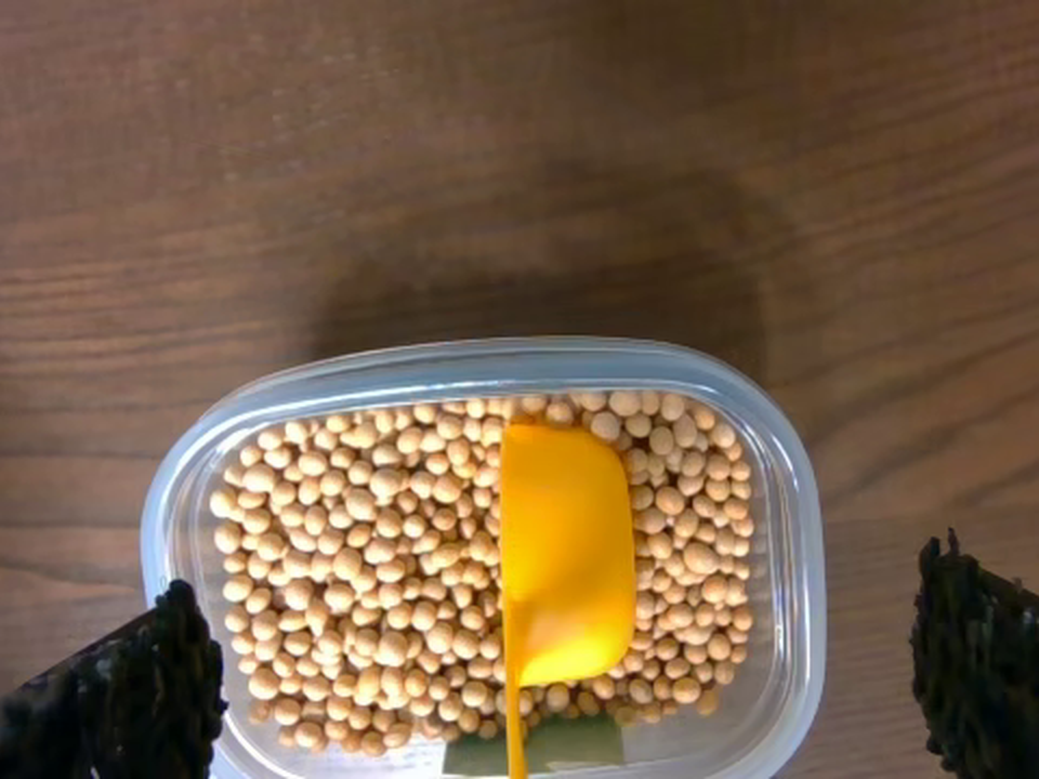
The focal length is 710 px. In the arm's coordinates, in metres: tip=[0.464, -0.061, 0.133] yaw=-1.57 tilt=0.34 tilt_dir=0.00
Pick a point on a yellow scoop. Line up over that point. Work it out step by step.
Yellow scoop: pixel (566, 544)
Spot straight below the gripper: (544, 509)
Gap right in the image ~ 0.005 m
Gap up in the image ~ -0.008 m
Image right, in the arm's axes = (cos(yaw), sin(yaw)) = (cos(-1.57), sin(-1.57)) = (0.001, -1.000)
Image up, in the arm's axes = (-sin(yaw), cos(yaw)) = (1.000, 0.001)
Move = gap right * image right + gap up * image up = 0.005 * (0.001, -1.000) + (-0.008) * (1.000, 0.001) = (-0.008, -0.005) m
Goal = tip + move = (0.464, -0.061) + (-0.008, -0.005) = (0.456, -0.066) m
Length of the move = sqrt((-0.008)**2 + (-0.005)**2) = 0.009 m
Lined up before moving (within 0.02 m)? 0.009 < 0.02, so yes
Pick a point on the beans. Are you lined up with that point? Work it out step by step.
Beans: pixel (379, 565)
Spot straight below the gripper: (544, 509)
Gap right in the image ~ -0.042 m
Gap up in the image ~ -0.019 m
Image right, in the arm's axes = (cos(yaw), sin(yaw)) = (cos(-1.57), sin(-1.57)) = (0.001, -1.000)
Image up, in the arm's axes = (-sin(yaw), cos(yaw)) = (1.000, 0.001)
Move = gap right * image right + gap up * image up = -0.042 * (0.001, -1.000) + (-0.019) * (1.000, 0.001) = (-0.019, 0.042) m
Goal = tip + move = (0.464, -0.061) + (-0.019, 0.042) = (0.445, -0.019) m
Length of the move = sqrt((-0.019)**2 + 0.042**2) = 0.046 m
Lined up (within 0.02 m)? 0.046 >= 0.02, so no
